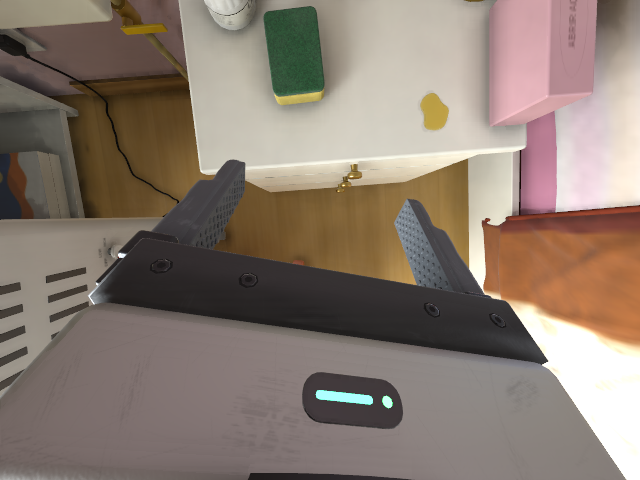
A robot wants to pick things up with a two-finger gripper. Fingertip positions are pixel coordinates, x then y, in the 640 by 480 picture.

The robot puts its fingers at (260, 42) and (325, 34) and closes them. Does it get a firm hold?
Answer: Yes

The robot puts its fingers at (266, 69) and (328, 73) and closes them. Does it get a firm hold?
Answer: Yes

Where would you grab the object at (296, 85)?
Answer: [[263, 67], [328, 59]]

